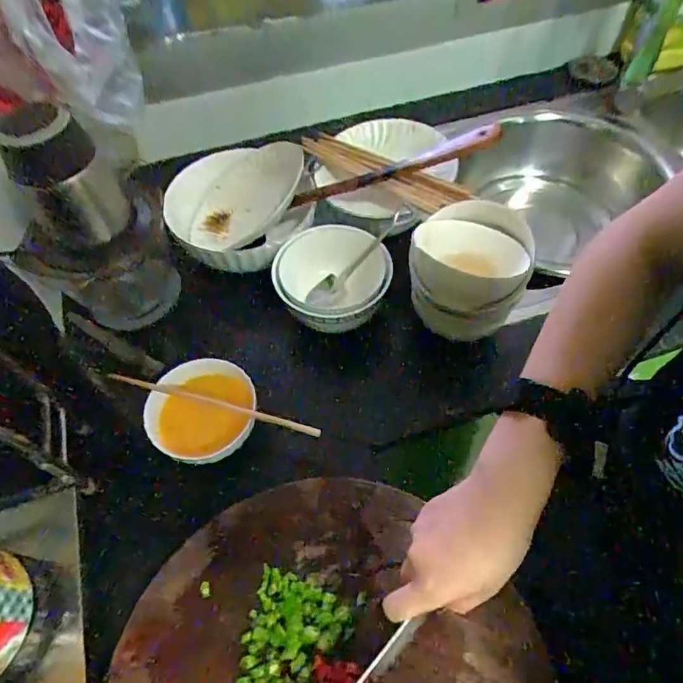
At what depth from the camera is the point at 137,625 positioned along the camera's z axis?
0.426 metres

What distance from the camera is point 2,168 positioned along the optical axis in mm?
492

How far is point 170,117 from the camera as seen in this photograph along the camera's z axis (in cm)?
98.0

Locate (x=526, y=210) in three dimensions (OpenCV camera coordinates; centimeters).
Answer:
(32.0, -22.8, 86.9)

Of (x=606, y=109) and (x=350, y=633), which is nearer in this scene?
(x=350, y=633)

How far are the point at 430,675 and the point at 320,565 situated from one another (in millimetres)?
123

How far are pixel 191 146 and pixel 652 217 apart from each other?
0.961 metres

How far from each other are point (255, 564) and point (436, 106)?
0.817 m

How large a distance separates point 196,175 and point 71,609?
548mm

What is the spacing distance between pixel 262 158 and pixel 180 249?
16.7cm

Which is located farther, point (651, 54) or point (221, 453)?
point (651, 54)

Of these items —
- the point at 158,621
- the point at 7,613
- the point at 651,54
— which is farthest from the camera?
the point at 651,54

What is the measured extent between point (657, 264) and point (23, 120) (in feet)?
1.834

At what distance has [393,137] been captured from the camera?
2.379 ft

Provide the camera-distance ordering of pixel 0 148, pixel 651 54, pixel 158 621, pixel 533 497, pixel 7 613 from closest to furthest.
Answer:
1. pixel 533 497
2. pixel 7 613
3. pixel 158 621
4. pixel 0 148
5. pixel 651 54

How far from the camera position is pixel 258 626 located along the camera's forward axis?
417 mm

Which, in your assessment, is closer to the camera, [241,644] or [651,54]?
[241,644]

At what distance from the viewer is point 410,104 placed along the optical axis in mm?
906

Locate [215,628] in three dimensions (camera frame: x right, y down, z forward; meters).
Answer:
(-0.107, 0.242, 0.422)

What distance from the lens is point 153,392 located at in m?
0.523

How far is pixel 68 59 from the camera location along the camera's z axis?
0.459 metres

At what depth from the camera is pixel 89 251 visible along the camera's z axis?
1.869 ft

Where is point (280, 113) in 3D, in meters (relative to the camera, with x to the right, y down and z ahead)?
(-0.110, -0.410, 0.898)
